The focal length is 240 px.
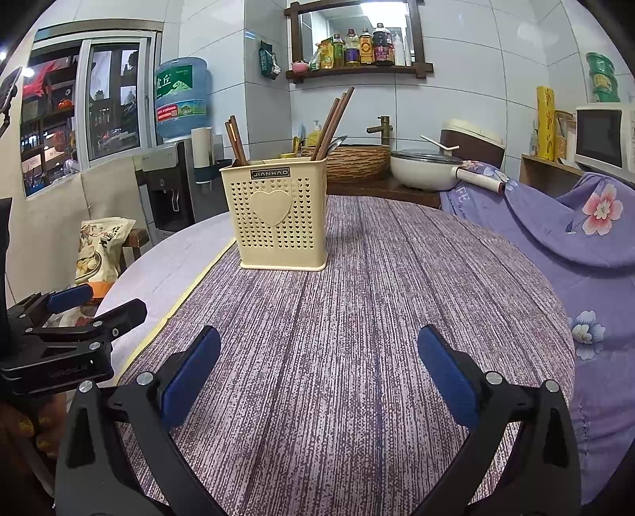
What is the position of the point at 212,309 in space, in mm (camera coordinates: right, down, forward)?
(-129, 66, 280)

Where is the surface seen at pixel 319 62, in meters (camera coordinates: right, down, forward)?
(0.013, -0.976, 0.951)

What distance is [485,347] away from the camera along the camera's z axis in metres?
0.194

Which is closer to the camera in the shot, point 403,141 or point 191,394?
point 191,394

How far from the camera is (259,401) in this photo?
0.562 ft

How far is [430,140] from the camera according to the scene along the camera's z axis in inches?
29.77

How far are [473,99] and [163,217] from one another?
1.634 metres

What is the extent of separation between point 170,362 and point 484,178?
2.712 ft

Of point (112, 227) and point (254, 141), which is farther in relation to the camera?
point (254, 141)

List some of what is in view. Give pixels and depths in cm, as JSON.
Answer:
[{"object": "holder", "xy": [283, 216], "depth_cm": 31.8}, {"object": "spoon", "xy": [335, 143], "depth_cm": 30.1}]

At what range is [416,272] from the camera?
33.0cm

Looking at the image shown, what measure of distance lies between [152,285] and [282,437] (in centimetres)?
31.6

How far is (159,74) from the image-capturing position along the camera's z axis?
26.75 inches

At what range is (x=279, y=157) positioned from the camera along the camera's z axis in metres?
1.200

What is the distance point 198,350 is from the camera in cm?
8.8

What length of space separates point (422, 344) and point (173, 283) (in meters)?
0.359

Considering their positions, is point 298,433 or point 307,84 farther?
point 307,84

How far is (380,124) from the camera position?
3.538 feet
